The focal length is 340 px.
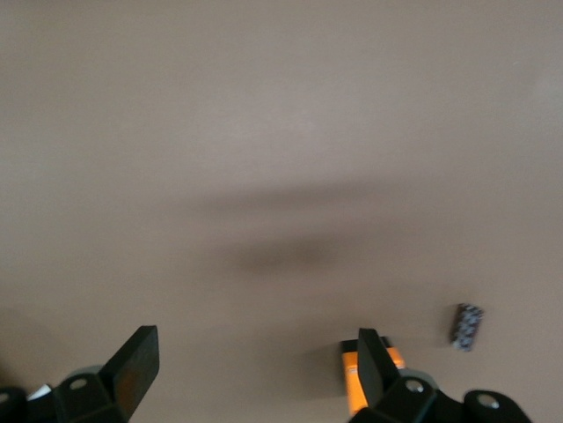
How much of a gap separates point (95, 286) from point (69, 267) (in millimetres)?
47

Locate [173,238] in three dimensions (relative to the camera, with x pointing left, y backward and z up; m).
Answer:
(0.157, -0.485, -0.036)

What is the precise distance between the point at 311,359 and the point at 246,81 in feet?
1.354

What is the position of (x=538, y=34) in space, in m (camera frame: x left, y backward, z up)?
(-0.329, -0.436, 0.229)

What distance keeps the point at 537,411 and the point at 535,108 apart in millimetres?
462

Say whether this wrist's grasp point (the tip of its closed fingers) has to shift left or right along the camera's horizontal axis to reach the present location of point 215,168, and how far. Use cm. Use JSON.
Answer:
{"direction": "left", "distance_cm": 8.2}

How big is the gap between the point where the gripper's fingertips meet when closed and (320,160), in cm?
33.5

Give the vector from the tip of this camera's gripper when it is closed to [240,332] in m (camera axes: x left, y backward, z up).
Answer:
(0.054, -0.347, -0.120)

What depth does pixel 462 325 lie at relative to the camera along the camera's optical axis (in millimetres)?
484

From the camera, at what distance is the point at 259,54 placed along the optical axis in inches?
17.40

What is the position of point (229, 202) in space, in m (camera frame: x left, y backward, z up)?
(0.076, -0.476, 0.015)

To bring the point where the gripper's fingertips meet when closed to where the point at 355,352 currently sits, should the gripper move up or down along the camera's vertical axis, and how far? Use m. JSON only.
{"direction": "down", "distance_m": 0.137}

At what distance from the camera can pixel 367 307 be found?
0.503 m

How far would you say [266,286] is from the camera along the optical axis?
49.8 centimetres

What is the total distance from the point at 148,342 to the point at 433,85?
0.457m

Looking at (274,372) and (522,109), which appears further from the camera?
(274,372)

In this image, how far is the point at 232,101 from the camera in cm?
45.2

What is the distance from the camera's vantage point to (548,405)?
1.740ft

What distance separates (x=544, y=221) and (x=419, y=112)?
24.1cm

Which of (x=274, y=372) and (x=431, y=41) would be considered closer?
(x=431, y=41)

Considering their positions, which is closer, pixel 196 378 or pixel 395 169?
pixel 395 169

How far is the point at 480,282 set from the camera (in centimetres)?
49.5

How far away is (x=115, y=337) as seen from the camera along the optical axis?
1.684 ft

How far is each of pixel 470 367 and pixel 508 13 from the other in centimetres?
50.0

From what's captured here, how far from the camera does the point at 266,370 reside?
1.713ft
